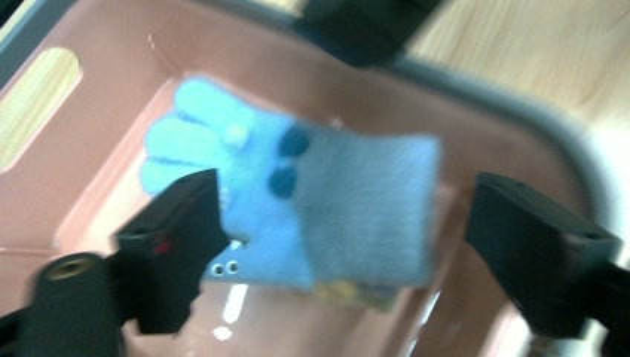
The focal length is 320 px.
Input: How far is point (x=158, y=127) from where the picture was taken?
Output: about 0.146 metres
Input: How far apart are point (x=369, y=195) and point (x=507, y=112) in real space, point to point?
Output: about 0.056 metres
Input: Depth ordering question: point (x=425, y=222) in front of point (x=612, y=131) relative to the camera? (yes/no)
Output: yes
Input: Quick one: depth of point (x=369, y=195)?
Output: about 0.121 metres
Input: What is the depth value of point (x=262, y=139)?
Output: about 0.140 metres
Input: Checking: how far is point (x=507, y=112) from my camera right now?
Output: about 0.110 metres
Input: Range to point (x=373, y=259)?
Output: about 0.116 metres
